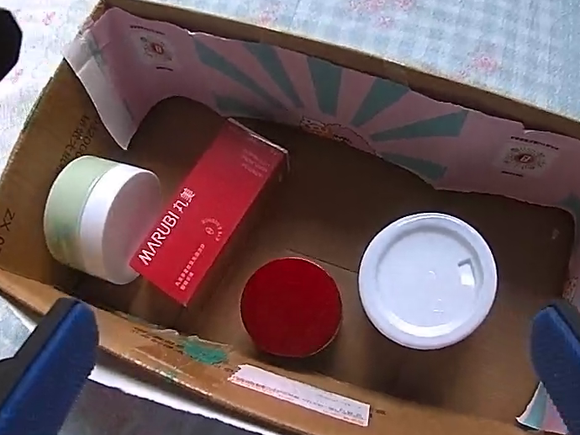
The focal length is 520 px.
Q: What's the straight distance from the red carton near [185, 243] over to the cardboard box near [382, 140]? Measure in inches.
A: 5.0 inches
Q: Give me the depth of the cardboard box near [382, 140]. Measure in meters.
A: 0.300 meters
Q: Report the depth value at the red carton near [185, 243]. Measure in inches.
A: 10.9 inches
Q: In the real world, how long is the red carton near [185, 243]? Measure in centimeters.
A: 10.3 centimeters
